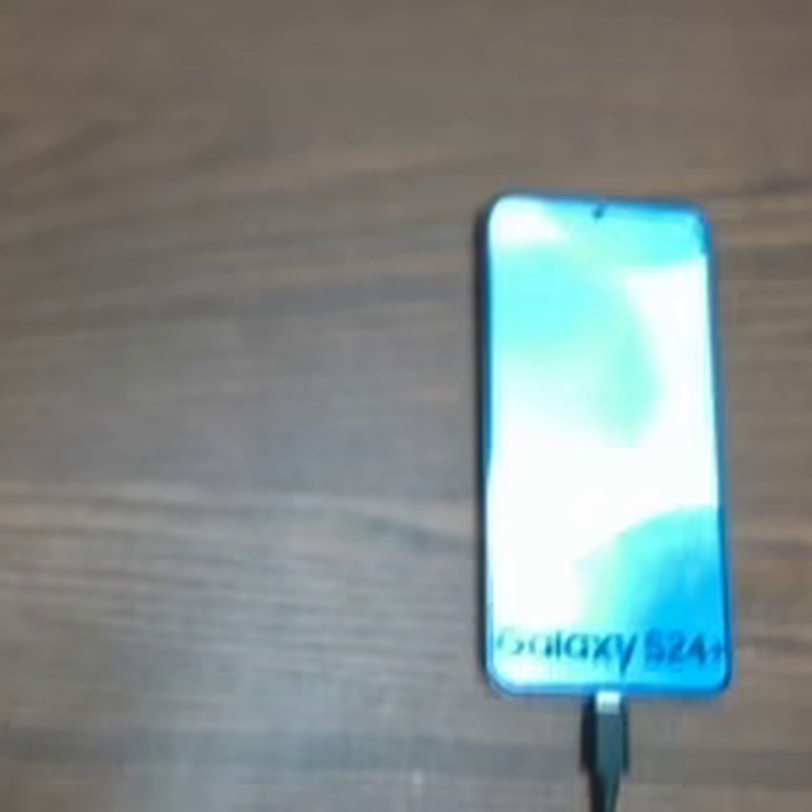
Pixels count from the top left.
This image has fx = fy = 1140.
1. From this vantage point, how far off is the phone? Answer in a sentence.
It's 35.1 cm away.
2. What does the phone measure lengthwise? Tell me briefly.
15.6 cm.
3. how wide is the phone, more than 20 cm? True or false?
false
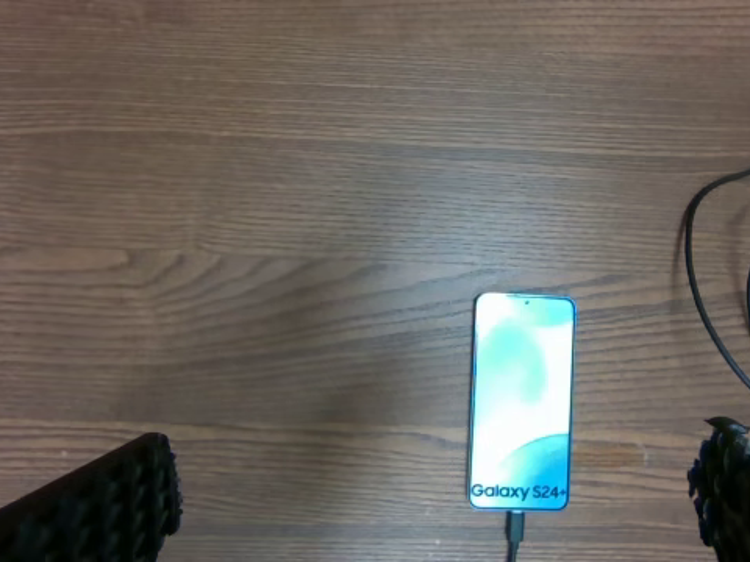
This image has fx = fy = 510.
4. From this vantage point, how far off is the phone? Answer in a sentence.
It's 37.5 cm away.
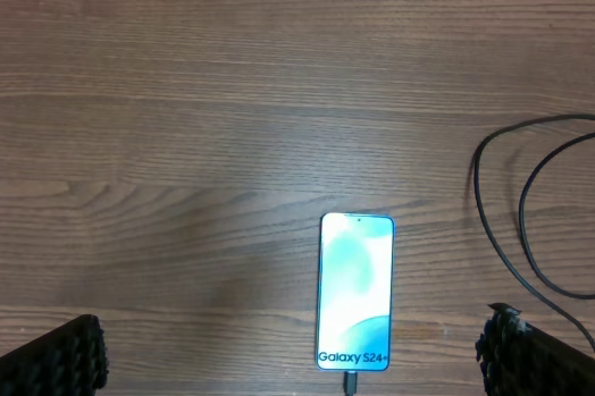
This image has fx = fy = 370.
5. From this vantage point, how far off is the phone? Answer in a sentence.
It's 37.5 cm away.
